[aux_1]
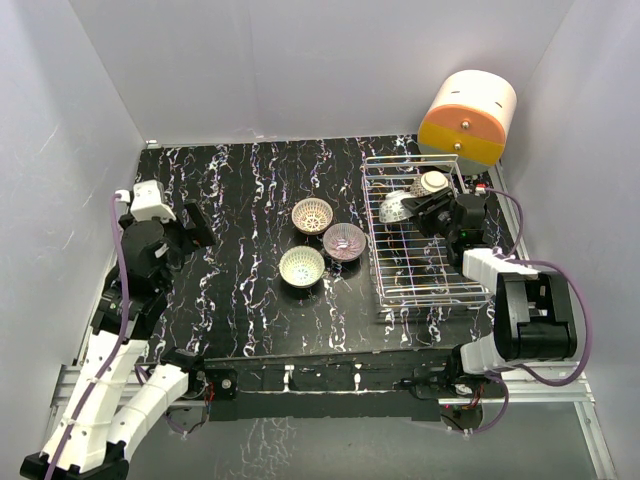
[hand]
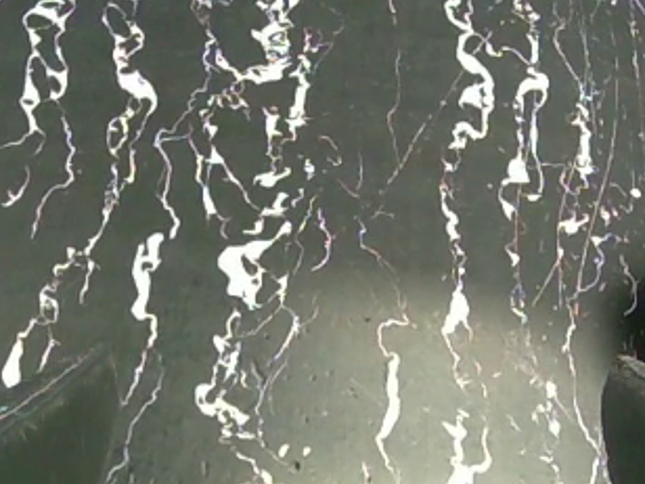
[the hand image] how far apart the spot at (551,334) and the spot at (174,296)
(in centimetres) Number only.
21.6
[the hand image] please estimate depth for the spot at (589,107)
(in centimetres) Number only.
55.0
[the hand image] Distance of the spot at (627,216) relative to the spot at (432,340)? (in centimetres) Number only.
16.0
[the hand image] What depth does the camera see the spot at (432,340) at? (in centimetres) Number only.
46.0
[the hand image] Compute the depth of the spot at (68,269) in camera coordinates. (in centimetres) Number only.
45.4
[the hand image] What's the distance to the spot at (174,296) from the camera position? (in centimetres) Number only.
45.4
